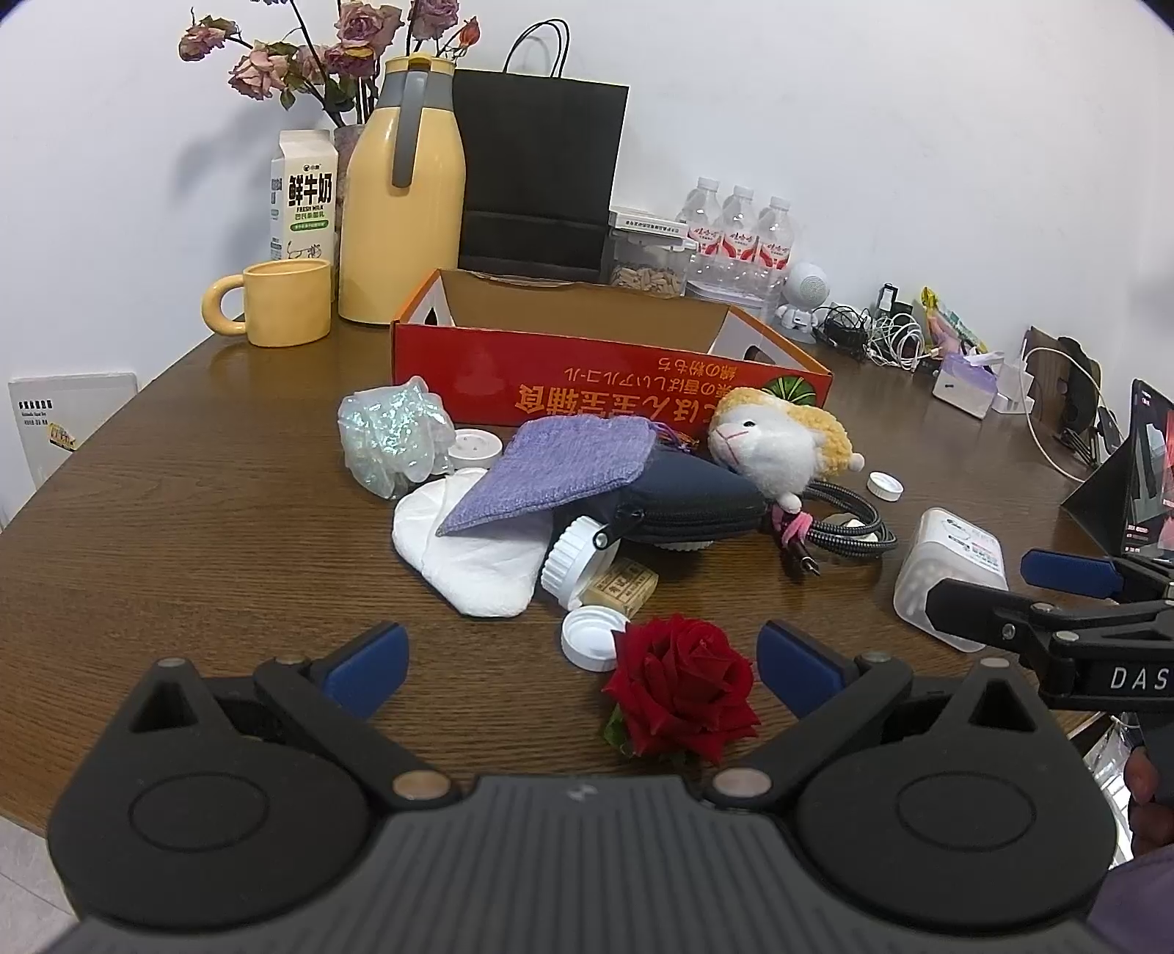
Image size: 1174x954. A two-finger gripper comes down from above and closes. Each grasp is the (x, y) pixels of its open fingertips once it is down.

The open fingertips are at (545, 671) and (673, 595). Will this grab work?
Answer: No

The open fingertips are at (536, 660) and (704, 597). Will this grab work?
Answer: No

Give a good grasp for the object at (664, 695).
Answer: [[572, 735], [754, 691]]

